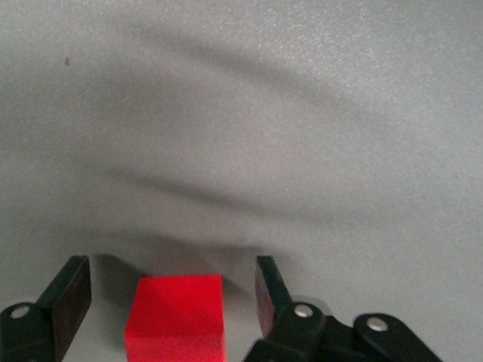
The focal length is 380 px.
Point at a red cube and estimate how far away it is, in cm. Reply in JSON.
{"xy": [176, 324], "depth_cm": 13.4}
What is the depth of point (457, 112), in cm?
14.4
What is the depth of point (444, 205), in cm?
15.2
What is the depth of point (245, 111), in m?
0.15
